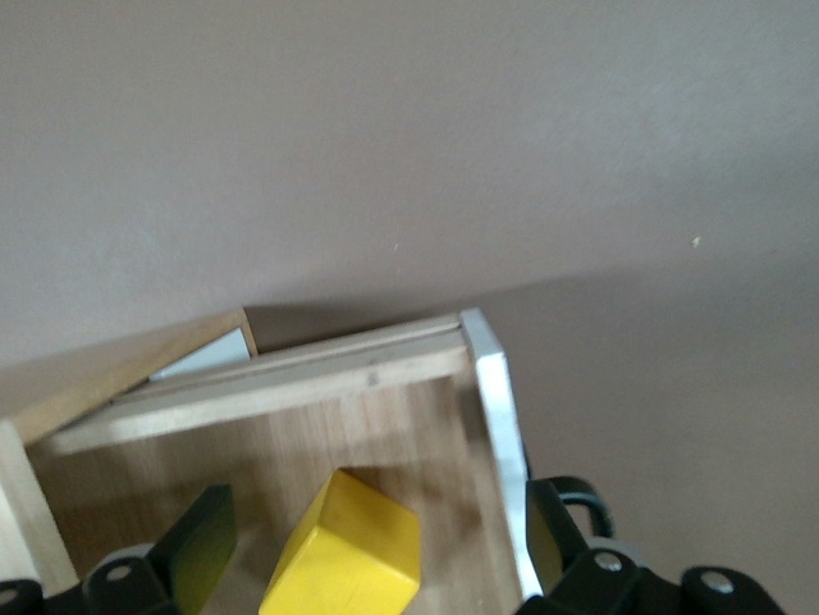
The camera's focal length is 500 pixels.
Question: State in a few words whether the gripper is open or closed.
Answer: The gripper is open.

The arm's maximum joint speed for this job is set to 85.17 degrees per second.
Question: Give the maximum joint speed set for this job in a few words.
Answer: 85.17 degrees per second

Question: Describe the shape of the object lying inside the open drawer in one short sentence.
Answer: It is a block with flat faces and straight edges.

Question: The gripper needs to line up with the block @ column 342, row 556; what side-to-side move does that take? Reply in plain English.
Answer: 1.6 cm to the left, roughly.

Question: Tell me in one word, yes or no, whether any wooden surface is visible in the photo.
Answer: Yes

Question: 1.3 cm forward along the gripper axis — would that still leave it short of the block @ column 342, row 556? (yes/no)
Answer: yes

